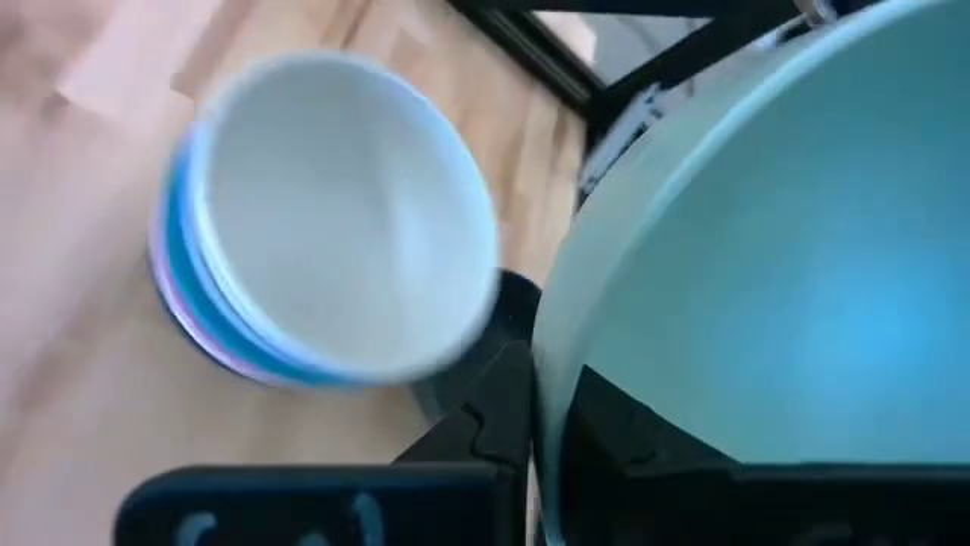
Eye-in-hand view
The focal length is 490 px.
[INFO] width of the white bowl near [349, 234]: 6.1 inches
